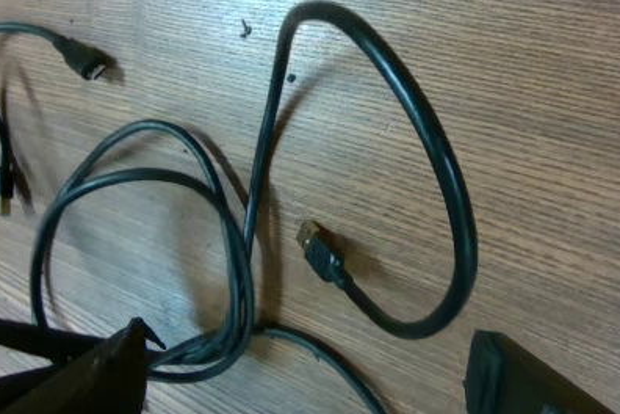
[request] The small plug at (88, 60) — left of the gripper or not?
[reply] yes
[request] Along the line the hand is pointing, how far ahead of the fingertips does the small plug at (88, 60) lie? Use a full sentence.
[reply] The forward offset of the small plug at (88, 60) from the gripper's fingertips along the approach axis is 0.207 metres.
